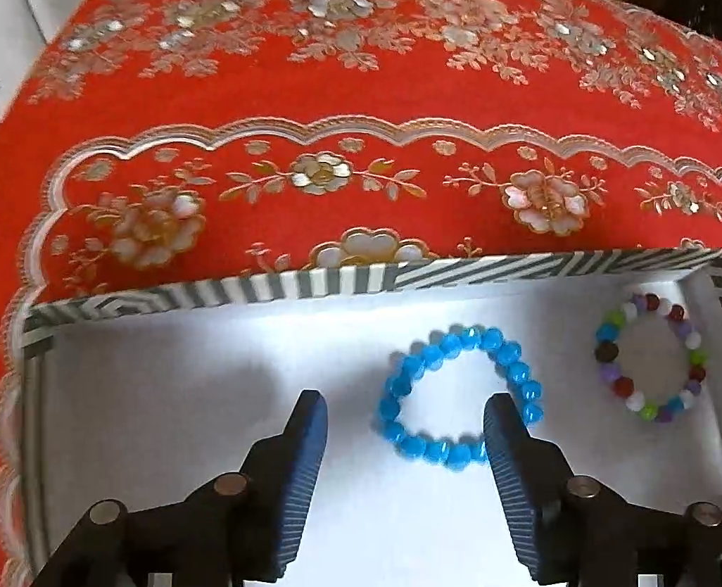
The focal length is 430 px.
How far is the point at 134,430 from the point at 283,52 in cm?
23.5

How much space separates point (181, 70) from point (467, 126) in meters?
0.186

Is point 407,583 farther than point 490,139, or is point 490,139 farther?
point 490,139

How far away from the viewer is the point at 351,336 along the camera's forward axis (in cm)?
17.2

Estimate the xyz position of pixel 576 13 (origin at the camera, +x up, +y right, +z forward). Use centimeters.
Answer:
(27.5, 20.0, 31.7)

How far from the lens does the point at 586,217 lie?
0.211m

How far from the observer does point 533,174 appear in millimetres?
220

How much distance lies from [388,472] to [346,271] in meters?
0.076

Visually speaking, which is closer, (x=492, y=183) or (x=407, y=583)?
(x=407, y=583)

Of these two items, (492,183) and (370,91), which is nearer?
(492,183)

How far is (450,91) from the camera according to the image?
9.54 inches

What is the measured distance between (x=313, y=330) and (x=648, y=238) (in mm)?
194

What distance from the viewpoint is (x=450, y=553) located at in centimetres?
14.1

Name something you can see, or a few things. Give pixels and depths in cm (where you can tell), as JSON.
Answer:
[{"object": "blue bracelet", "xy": [460, 396]}, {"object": "multicoloured bracelet", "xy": [650, 357]}, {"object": "red tablecloth", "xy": [283, 74], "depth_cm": 24.0}, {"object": "striped box", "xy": [339, 282], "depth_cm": 15.2}]

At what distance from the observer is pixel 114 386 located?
15.7 centimetres

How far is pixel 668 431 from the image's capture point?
0.163 meters

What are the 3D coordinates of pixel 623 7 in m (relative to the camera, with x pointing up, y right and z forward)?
(0.334, 0.290, 0.349)

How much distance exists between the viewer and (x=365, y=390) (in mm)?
165
